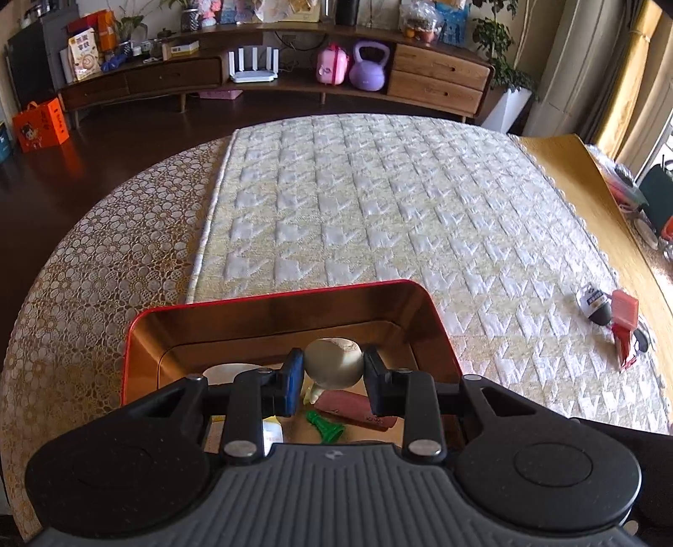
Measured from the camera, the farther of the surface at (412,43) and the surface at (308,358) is the surface at (412,43).
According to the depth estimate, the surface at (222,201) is 0.310 meters from the camera.
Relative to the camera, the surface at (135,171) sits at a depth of 1.120 meters.
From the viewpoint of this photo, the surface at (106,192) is 1.038 meters away.
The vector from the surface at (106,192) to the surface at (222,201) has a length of 1.145 meters.
